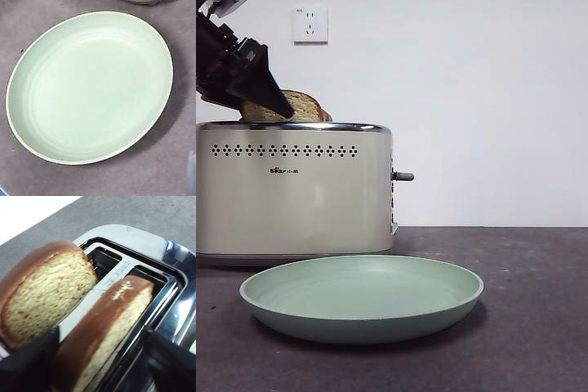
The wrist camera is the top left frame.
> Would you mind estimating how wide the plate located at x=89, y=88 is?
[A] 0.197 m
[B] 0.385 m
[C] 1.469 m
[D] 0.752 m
A
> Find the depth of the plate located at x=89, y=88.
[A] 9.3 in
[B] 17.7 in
B
